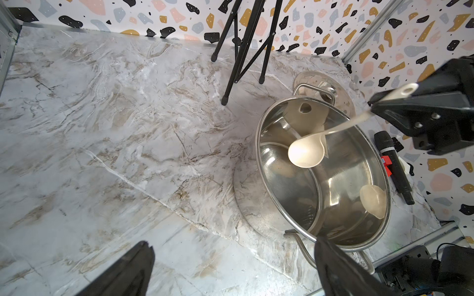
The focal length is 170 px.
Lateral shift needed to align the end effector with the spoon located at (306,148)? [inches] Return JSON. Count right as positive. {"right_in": 6.1}
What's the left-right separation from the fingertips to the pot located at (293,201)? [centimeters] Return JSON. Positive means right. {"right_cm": 15.2}
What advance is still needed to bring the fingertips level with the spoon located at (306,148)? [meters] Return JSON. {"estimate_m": 0.257}
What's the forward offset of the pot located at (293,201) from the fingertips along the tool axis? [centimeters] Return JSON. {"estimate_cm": 26.3}
